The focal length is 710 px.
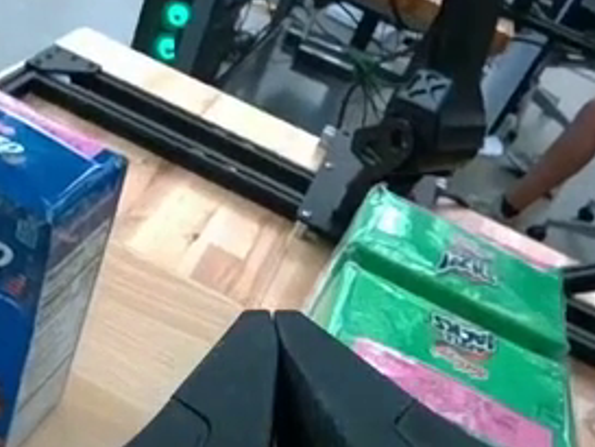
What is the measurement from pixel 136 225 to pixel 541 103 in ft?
10.397

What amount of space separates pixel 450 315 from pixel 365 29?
2.503 m

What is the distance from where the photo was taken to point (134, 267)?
36.4cm

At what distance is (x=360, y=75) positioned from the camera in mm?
2554

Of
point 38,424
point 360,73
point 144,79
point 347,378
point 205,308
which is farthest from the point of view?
point 360,73

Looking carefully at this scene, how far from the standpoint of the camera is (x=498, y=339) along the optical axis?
20.7cm

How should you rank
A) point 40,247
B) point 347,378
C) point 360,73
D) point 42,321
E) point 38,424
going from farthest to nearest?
1. point 360,73
2. point 38,424
3. point 42,321
4. point 40,247
5. point 347,378

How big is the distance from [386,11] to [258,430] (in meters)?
1.731

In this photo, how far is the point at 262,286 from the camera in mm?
625

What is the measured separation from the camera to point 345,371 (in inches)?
3.29

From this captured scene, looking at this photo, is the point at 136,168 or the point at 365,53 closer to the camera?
the point at 136,168

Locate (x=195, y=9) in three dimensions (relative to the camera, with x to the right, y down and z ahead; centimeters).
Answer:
(-29.8, -61.6, 201.4)

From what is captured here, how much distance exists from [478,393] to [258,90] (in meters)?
2.539

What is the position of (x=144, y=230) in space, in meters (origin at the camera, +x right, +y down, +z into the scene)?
(-0.138, 0.006, 0.625)

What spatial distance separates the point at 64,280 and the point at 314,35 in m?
2.533

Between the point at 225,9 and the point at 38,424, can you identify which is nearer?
the point at 38,424

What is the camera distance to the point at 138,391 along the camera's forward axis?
30.3cm

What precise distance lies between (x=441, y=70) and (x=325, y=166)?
0.515ft

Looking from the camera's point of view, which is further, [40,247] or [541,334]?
[541,334]

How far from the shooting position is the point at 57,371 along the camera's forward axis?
248 mm

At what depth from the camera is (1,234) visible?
0.185 metres

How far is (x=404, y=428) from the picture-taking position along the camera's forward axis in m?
0.070

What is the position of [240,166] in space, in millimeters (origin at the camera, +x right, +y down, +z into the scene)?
(-61, -59, 738)
